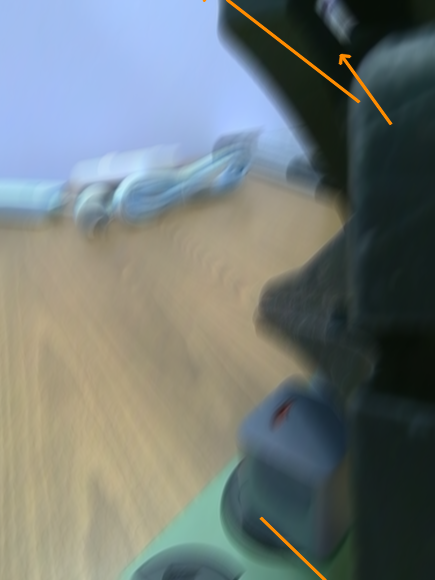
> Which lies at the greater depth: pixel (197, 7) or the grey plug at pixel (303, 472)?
Between the grey plug at pixel (303, 472) and pixel (197, 7), the one that lies farther from the camera is pixel (197, 7).
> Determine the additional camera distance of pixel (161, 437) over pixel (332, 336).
The distance from the camera to pixel (161, 437) minus the distance to pixel (332, 336) comes out to 12.3 centimeters.
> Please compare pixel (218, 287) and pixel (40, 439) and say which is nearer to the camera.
Between pixel (218, 287) and pixel (40, 439), the one closer to the camera is pixel (40, 439).
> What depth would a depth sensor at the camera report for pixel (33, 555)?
Looking through the camera, pixel (33, 555) is about 16.3 centimeters away.
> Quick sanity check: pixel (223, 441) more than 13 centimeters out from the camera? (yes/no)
Yes.
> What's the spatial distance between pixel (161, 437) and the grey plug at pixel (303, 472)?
The real-world distance between pixel (161, 437) and the grey plug at pixel (303, 472) is approximately 11.0 centimeters.
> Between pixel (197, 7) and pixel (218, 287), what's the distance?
The actual distance between pixel (197, 7) and pixel (218, 287) is close to 57.3 centimeters.
